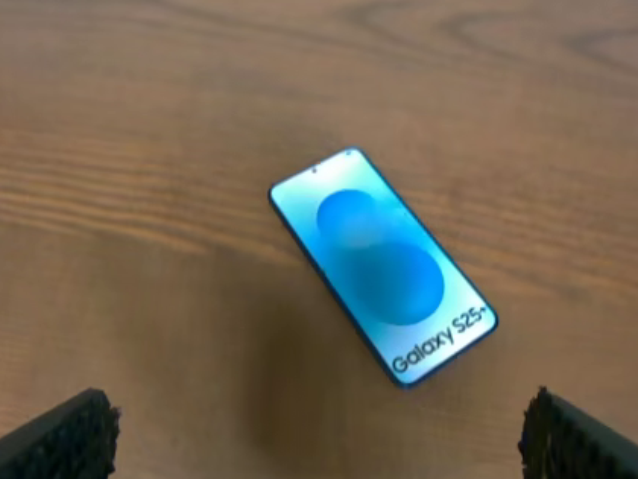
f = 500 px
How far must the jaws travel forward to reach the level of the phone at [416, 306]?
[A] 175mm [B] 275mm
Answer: A
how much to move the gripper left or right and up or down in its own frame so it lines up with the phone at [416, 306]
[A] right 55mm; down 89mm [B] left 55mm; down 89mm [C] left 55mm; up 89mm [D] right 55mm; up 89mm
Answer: A
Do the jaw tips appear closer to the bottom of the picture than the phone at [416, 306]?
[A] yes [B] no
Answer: A
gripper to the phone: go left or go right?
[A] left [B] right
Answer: B
